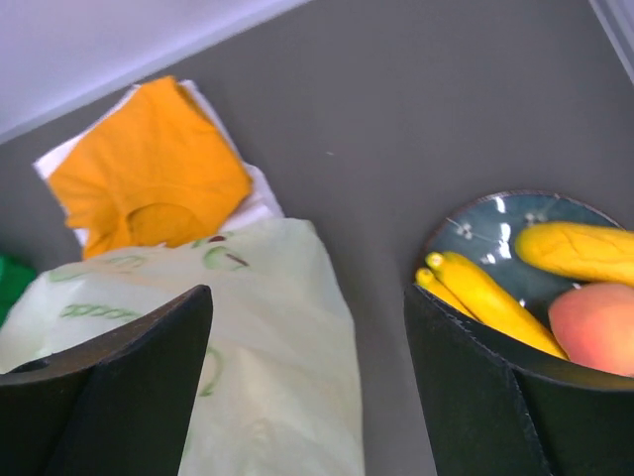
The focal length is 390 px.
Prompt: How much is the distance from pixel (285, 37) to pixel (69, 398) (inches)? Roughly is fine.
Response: 22 in.

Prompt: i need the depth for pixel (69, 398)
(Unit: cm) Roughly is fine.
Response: 6 cm.

